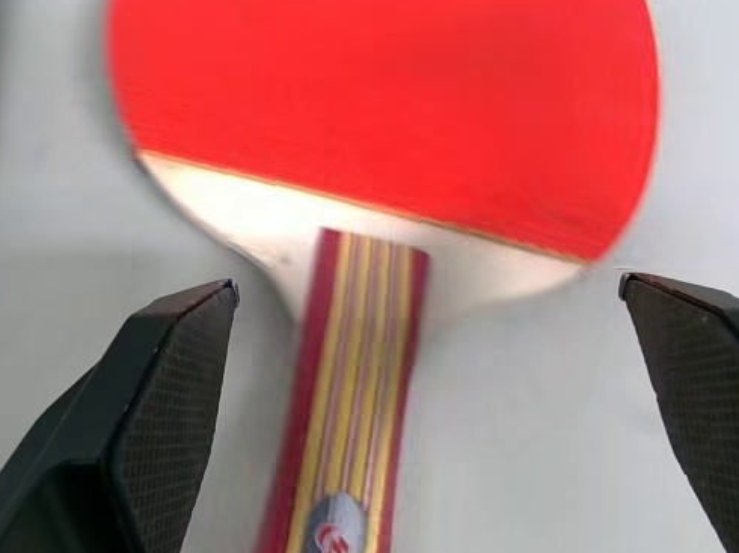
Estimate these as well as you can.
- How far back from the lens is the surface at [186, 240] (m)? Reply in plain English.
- Its depth is about 0.136 meters.
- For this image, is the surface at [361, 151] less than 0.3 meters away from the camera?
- Yes
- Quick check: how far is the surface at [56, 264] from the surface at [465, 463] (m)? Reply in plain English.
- Straight line: 0.100 meters.
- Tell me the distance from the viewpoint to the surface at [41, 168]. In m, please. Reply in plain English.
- 0.131 meters.
